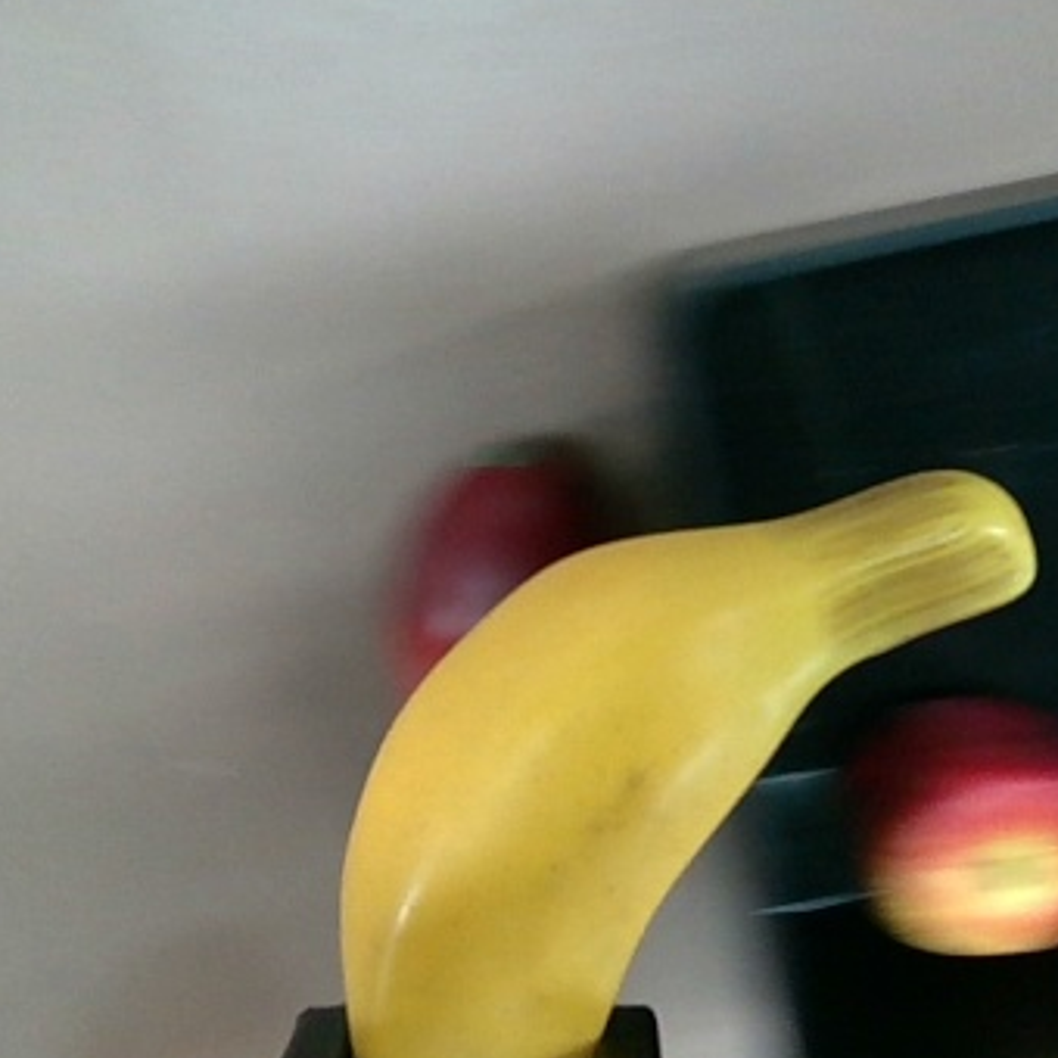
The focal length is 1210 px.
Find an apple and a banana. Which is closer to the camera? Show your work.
Apple: pixel (997, 816), depth ≈ 33.5 cm
Banana: pixel (589, 732), depth ≈ 13.4 cm
Compare the depths: 13.4 < 33.5
Closer: banana
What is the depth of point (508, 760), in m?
0.134
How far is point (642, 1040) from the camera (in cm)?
14.9
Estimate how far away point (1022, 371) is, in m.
0.342
